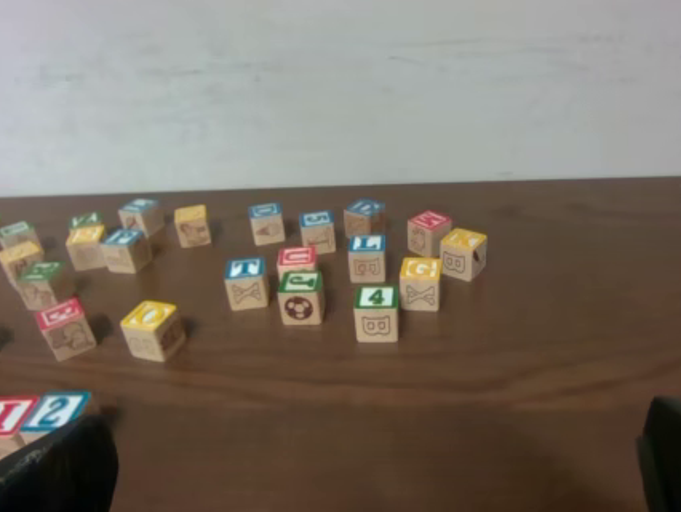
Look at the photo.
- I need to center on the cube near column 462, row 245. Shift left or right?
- Right
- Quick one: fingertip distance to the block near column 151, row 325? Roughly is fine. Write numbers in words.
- Three hundred four millimetres
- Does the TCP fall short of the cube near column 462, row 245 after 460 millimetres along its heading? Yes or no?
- No
